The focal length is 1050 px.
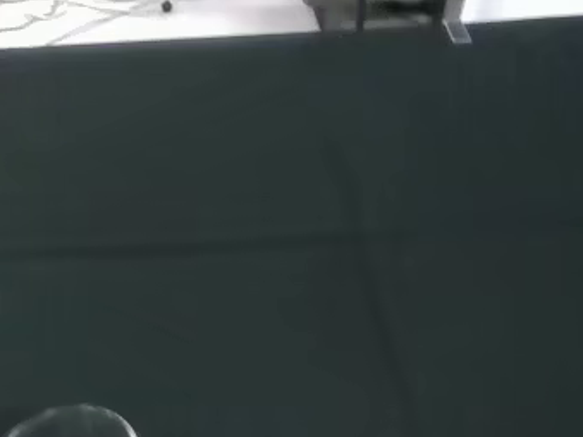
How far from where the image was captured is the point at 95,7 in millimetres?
2403

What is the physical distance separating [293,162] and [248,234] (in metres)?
0.106

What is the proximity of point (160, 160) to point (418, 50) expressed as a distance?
0.304 metres

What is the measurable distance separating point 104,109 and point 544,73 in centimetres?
40.9

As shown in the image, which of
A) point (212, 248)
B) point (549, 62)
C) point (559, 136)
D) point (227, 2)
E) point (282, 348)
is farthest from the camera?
point (227, 2)

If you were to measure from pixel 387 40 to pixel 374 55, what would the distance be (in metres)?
0.036

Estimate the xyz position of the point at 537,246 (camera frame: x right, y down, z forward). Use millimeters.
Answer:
(181, 22, 799)

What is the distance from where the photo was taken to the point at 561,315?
73.9 centimetres

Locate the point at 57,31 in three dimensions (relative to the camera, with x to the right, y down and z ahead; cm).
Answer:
(-51.5, -41.3, 231.0)

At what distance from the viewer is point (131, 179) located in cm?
85.8

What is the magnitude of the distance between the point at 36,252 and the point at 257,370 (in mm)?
207

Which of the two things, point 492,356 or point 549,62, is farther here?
point 549,62

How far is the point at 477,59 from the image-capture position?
1031 mm

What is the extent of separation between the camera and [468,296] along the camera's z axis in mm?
752

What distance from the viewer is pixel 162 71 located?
100.3 cm

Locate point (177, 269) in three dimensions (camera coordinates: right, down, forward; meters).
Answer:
(-0.083, 0.037, 0.767)

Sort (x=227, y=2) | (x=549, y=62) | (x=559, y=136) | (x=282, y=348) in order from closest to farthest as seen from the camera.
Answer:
(x=282, y=348)
(x=559, y=136)
(x=549, y=62)
(x=227, y=2)

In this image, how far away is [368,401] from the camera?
667mm

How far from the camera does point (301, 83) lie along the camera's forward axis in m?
0.989

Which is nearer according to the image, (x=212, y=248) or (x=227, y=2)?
(x=212, y=248)

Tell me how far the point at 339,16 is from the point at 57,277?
1545mm

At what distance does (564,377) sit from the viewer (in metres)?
0.691

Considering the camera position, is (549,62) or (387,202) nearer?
(387,202)
